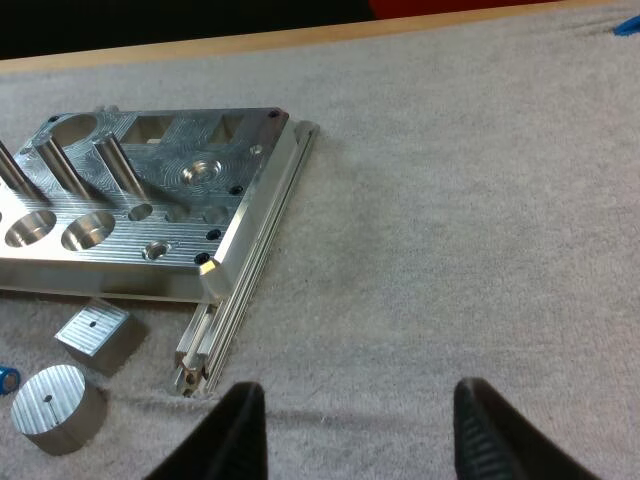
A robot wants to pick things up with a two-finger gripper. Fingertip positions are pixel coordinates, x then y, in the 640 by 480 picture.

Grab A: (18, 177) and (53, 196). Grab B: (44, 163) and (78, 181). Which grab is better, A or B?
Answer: B

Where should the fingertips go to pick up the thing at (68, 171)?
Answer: [[39, 182], [85, 159]]

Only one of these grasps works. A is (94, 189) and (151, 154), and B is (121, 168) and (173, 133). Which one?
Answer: A

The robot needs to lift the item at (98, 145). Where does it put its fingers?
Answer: [[87, 173], [151, 167]]

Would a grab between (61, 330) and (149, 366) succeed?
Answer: Yes

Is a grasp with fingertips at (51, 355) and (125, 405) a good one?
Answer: No

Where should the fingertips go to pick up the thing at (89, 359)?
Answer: [[55, 358], [131, 368]]

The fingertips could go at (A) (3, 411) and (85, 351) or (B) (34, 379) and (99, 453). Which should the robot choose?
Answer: B

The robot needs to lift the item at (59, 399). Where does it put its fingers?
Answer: [[20, 445], [106, 381]]

